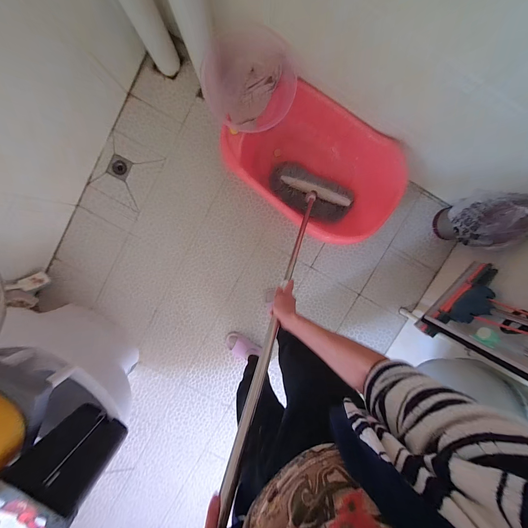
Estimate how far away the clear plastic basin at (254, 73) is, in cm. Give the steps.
Edge pixels: (248, 26), (248, 132)
Real size ≈ 38.9 cm
Size in the image = 132 − 26 = 106 px
Focal length ≈ 230 px
Depth = focal length × real size / size in the image = 230 × 38.9 / 106 = 84.4 cm
